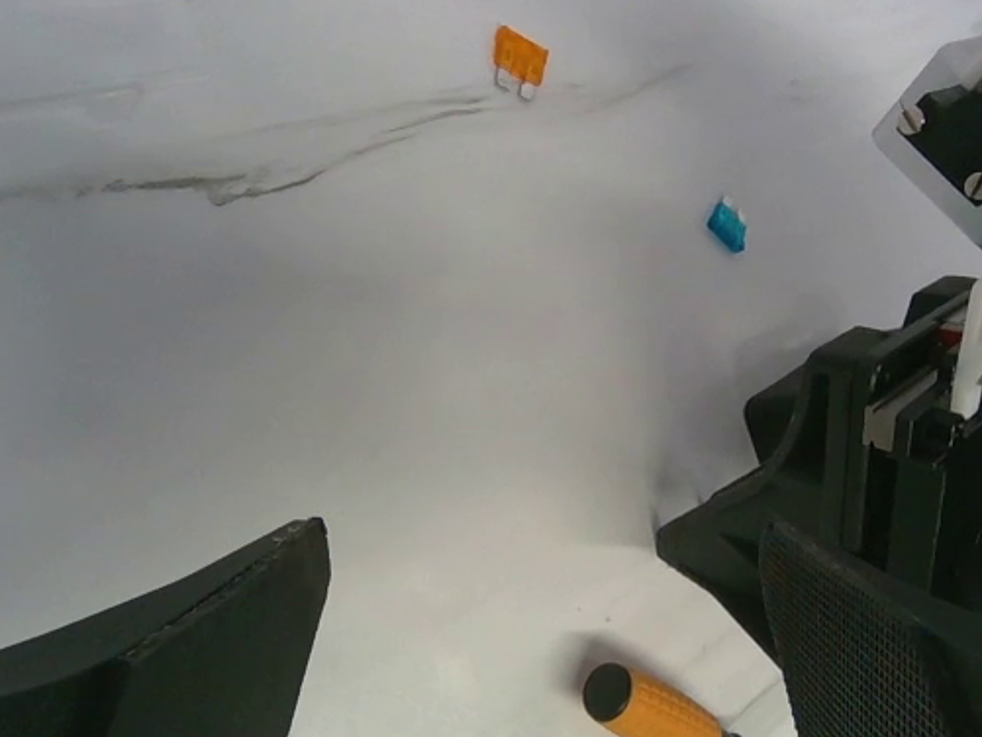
Fingertips to the screwdriver at <661, 716>: how far, in metres? Use a full sentence.
Measured at the fingertips, my distance to the screwdriver at <661, 716> is 0.127 meters.

How much more forward travel do the fingers need to be level with the orange fuse at <520, 57>, in metres? Use a full sentence.
Depth-wise, along the approach, the orange fuse at <520, 57> lies in front of the fingers by 0.173 meters.

